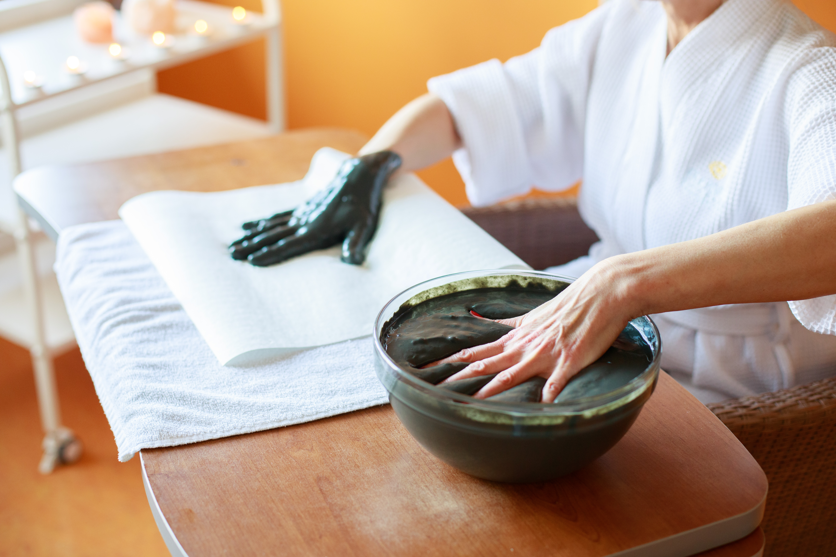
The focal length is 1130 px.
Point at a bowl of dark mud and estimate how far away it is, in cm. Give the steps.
Location: (515, 410)
Edge pixels: (374, 340), (635, 417)
Span in the image = sqrt((635 - 374)^2 + (417 - 340)^2) = 272 px
Physical span ≈ 21.9 cm
Depth = focal length * physical span / span in the image = 1130 * 21.9 / 272 = 91.0 cm
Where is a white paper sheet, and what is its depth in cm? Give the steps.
Location: (303, 280)
Edge pixels: (156, 266), (521, 260)
Span in the image = sqrt((521 - 156)^2 + (266 - 260)^2) = 365 px
Physical span ≈ 38.1 cm
Depth = focal length * physical span / span in the image = 1130 * 38.1 / 365 = 118.0 cm
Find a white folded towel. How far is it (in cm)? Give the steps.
Location: (180, 361)
Edge pixels: (65, 301), (381, 403)
Span in the image = sqrt((381 - 65)^2 + (403 - 301)^2) = 332 px
Physical span ≈ 30.9 cm
Depth = focal length * physical span / span in the image = 1130 * 30.9 / 332 = 105.2 cm
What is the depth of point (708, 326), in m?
1.293
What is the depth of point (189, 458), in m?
0.959
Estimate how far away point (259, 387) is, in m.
1.030
